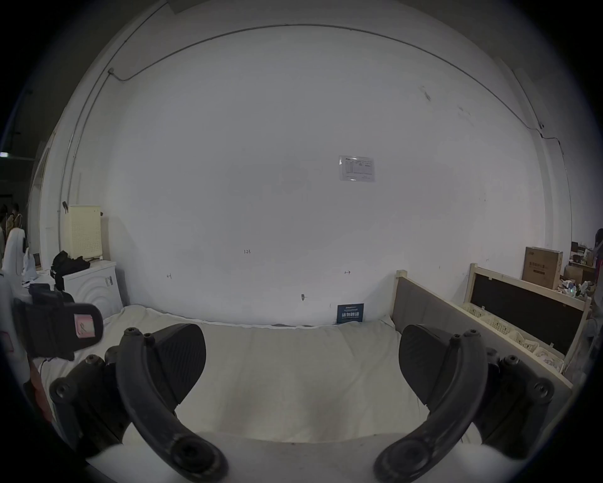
As far as I can tell, the spot at (175, 221) is 100.5 cm from the camera.
The depth of the spot at (354, 237) is 103.4 cm.
The estimated depth of the spot at (346, 362) from the camera is 66.5 cm.
Between the spot at (286, 353) and the spot at (180, 121), the one that lies farther from the camera is the spot at (180, 121).
A straight line from the spot at (175, 221) to the spot at (346, 362) would be 128.9 cm long.
The depth of the spot at (264, 236) is 102.7 cm.
The estimated depth of the spot at (310, 247) from the camera is 103.8 cm.
Taking depth into account, the spot at (310, 247) and the spot at (286, 353) are 59.6 cm apart.
